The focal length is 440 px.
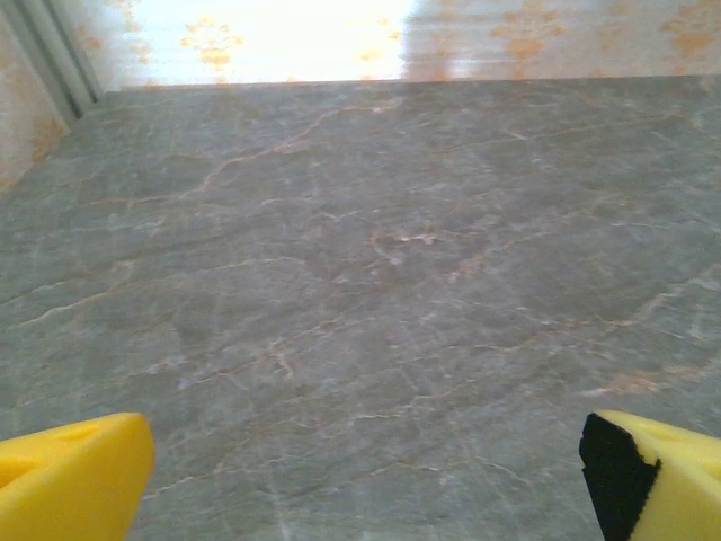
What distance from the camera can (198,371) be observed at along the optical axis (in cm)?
20.5

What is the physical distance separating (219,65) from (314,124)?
14.1cm

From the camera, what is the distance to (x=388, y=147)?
0.332 m

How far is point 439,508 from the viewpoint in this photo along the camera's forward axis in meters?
0.159

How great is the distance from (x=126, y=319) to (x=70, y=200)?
0.441 ft

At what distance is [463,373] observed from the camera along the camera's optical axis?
0.196m

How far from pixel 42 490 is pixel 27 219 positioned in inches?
11.61

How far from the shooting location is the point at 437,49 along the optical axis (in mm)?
400

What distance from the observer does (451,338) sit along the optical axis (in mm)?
210

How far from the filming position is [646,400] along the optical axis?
18.3 centimetres

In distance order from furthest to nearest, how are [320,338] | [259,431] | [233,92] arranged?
[233,92] > [320,338] > [259,431]

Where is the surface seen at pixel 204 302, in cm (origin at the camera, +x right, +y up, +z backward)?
(-7.9, -1.6, -23.4)

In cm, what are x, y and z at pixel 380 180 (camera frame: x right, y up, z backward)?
(1.7, 6.2, -30.1)

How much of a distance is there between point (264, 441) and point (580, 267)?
0.598 feet

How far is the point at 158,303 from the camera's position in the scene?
23.5cm

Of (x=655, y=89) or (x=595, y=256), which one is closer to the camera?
(x=595, y=256)

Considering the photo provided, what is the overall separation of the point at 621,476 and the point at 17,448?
10.4 cm

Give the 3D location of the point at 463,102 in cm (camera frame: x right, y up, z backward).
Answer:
(9.3, 14.5, -37.7)

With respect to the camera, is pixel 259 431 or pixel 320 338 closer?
pixel 259 431

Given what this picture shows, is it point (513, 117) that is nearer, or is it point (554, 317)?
point (554, 317)

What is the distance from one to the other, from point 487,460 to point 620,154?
249 millimetres

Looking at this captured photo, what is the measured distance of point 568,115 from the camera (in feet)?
1.154

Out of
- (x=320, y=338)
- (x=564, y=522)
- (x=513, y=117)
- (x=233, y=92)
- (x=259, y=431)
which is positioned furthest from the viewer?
(x=233, y=92)
